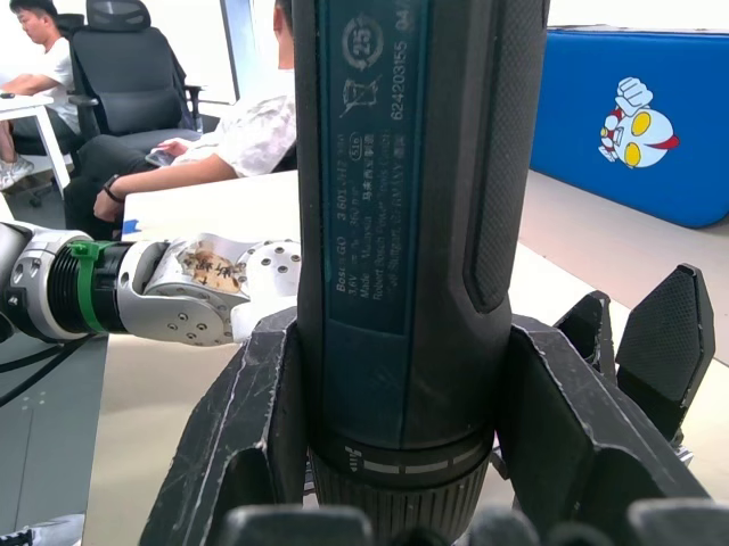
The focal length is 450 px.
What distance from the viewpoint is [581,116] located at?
1.890 ft

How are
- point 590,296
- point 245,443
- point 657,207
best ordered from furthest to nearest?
point 657,207 > point 590,296 > point 245,443

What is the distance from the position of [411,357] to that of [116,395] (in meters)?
0.299

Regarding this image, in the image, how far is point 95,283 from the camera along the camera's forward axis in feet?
0.781

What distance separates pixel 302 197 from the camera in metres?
0.067

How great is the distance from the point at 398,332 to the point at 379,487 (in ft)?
0.102

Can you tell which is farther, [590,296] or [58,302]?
[58,302]

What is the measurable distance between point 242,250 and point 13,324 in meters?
0.139

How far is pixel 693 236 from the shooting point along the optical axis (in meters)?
0.480

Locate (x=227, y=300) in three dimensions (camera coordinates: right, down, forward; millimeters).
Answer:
(-76, 17, 242)

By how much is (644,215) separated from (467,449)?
564 mm

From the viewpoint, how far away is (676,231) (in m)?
0.490

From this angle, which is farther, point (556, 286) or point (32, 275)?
point (556, 286)

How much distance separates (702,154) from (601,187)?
4.80 inches

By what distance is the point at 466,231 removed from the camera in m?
0.061

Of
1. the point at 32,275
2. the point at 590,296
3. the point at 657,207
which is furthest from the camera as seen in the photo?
the point at 657,207

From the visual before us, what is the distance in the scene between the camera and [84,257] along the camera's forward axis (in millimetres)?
237

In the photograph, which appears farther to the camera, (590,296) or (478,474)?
(590,296)

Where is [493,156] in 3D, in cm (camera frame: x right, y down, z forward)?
(1.7, -1.6, 6.1)

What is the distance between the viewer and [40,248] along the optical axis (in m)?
0.242

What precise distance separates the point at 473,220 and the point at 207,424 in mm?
46

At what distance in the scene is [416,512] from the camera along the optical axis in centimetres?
8.0

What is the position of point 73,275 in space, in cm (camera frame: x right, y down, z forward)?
(-16.0, 0.3, 23.9)
